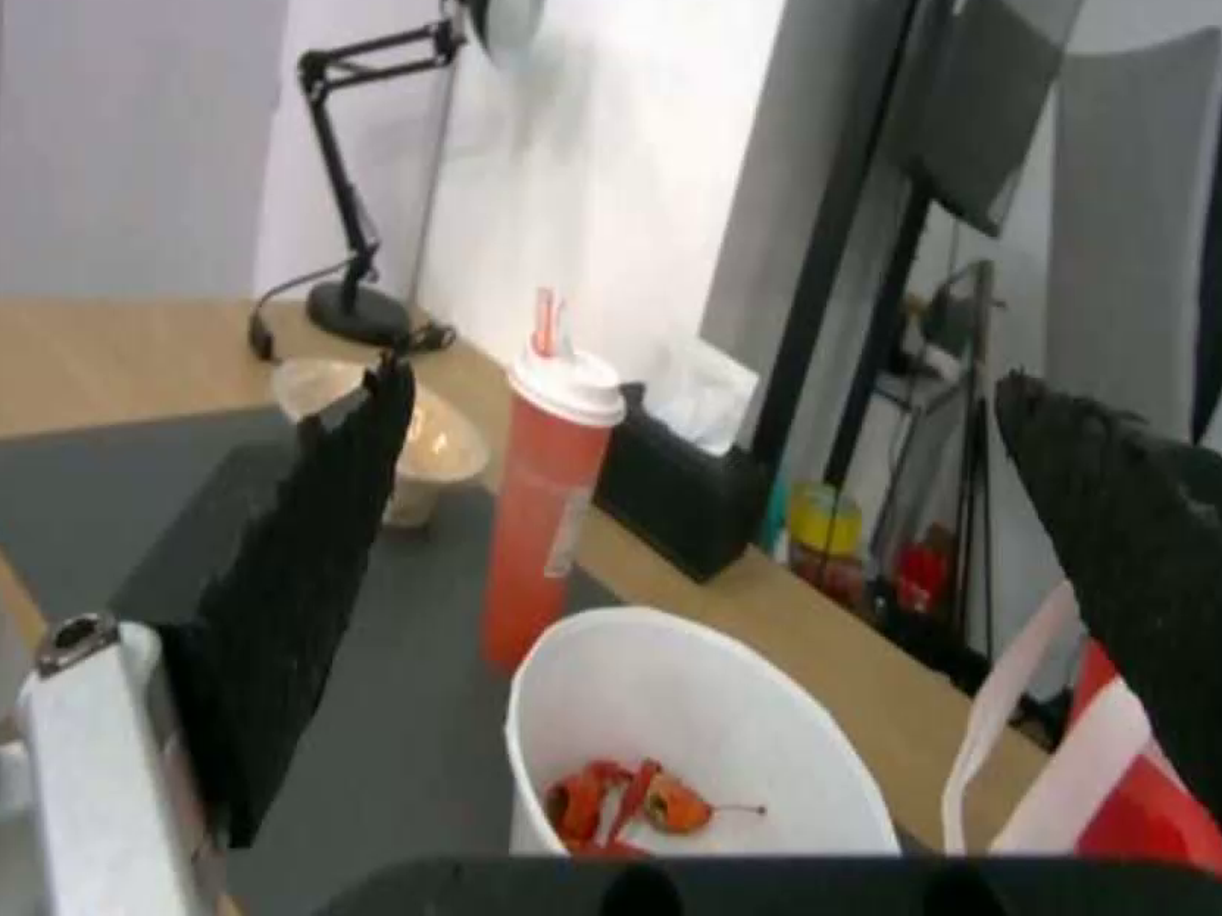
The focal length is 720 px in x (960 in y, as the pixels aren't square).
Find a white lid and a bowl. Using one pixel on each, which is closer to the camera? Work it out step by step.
White lid: pixel (574, 384), depth ~ 51.6 cm
Bowl: pixel (446, 450), depth ~ 70.6 cm
Compare the depths: 51.6 < 70.6
Closer: white lid
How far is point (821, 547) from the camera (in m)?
1.109
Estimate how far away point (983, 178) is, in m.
1.142
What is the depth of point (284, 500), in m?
0.080
